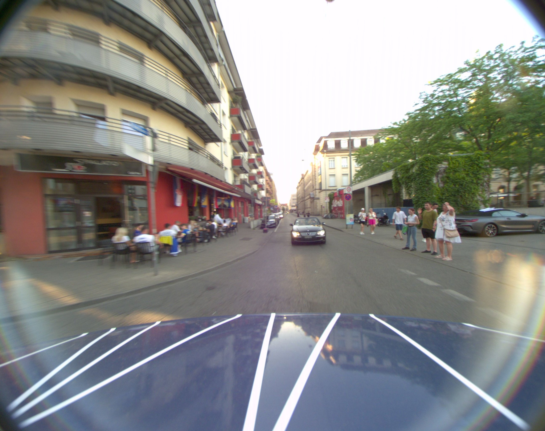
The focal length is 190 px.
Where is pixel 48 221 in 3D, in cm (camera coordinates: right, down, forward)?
(-900, 14, 766)

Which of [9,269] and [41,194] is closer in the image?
[9,269]

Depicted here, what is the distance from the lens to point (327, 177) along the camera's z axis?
169ft

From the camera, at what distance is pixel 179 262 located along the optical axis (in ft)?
22.5

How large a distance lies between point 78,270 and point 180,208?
4.81 metres

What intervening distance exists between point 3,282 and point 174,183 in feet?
20.1

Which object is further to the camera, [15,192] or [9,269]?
[15,192]

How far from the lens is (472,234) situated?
30.7ft

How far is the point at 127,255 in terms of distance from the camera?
19.5 feet

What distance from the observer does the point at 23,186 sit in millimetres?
7319

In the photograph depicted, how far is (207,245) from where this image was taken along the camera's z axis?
10.5 m

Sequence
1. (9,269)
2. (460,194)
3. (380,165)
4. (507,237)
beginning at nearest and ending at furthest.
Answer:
(9,269) < (507,237) < (460,194) < (380,165)

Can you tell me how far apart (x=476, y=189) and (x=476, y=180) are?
22.5 inches

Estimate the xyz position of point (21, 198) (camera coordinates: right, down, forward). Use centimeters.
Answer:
(-965, -74, 733)

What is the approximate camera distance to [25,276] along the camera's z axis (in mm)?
5639

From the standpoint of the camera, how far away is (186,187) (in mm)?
11601

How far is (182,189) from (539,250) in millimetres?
15725

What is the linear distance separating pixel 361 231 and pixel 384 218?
213 inches

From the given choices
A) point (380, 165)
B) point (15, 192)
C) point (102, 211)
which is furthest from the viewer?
point (380, 165)

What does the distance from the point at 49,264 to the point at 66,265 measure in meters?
0.68

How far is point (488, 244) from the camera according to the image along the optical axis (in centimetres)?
845

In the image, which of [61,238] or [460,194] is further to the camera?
[460,194]

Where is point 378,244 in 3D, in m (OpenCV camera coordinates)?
(5.35, 1.38, 9.75)
